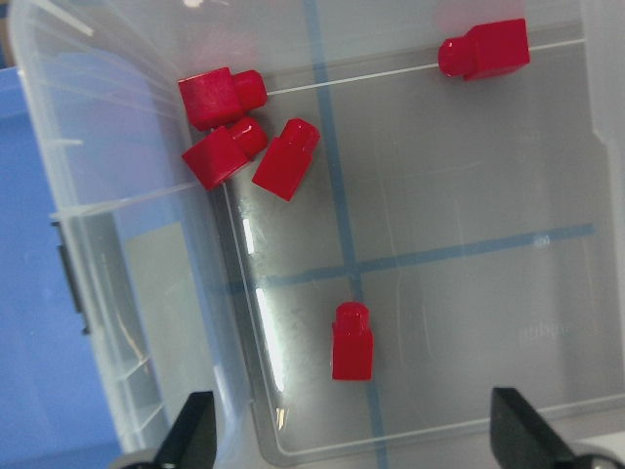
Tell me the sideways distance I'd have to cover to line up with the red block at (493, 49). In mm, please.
112 mm right
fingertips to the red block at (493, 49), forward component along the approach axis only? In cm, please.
17.9 cm
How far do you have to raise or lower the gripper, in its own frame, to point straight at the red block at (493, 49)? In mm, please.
170 mm up
